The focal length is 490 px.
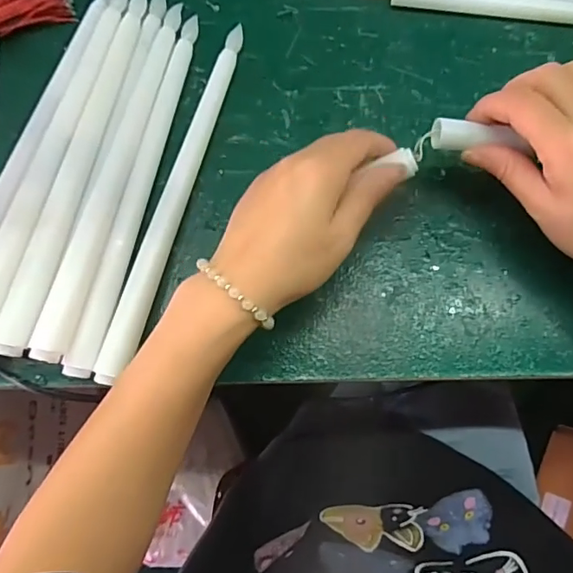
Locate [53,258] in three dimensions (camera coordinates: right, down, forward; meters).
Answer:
(-0.137, -0.016, 0.315)

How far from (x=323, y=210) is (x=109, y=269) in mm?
150

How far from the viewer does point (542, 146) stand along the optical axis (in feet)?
0.788

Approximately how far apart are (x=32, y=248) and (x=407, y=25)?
29.1 centimetres

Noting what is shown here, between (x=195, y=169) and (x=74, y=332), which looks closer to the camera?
(x=74, y=332)

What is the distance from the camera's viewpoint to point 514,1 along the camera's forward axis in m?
0.336

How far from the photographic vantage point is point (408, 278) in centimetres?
31.2

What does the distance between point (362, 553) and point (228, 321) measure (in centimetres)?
22.6

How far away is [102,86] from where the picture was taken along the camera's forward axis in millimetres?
342

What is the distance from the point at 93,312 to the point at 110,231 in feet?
0.171

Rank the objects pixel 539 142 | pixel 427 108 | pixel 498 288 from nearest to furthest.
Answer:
pixel 539 142
pixel 498 288
pixel 427 108

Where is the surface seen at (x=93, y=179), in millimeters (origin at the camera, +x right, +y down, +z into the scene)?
(-118, -67, 329)

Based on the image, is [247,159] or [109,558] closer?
[109,558]

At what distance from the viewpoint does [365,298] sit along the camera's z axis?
31.3 cm

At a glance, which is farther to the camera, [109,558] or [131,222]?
[131,222]

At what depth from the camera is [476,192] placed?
31.5cm

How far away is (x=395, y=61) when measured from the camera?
1.127 ft

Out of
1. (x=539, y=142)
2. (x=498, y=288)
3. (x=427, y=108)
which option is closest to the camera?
(x=539, y=142)

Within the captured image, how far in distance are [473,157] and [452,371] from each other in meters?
0.131

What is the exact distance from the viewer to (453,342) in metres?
0.300

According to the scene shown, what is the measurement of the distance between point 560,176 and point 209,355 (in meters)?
0.202

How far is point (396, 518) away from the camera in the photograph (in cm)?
40.5

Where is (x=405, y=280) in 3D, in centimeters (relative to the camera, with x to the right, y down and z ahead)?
(8.0, -0.4, 31.2)
